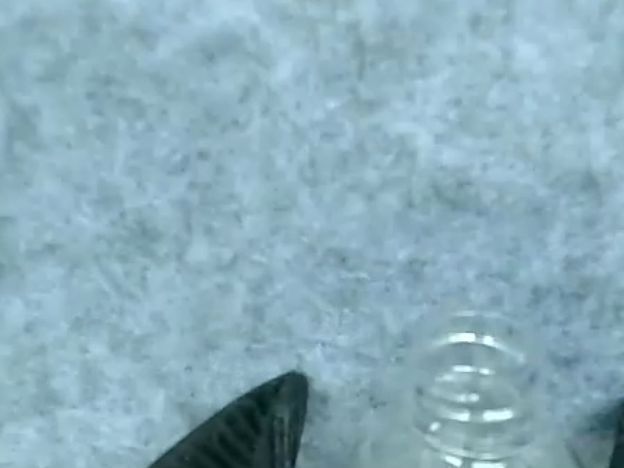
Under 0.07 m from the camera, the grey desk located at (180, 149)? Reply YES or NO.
NO.
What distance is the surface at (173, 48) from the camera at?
0.094 m.
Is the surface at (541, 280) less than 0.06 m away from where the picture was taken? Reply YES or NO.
NO.
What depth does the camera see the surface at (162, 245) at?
0.106 m.
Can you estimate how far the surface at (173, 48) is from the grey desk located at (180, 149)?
0.015 m.
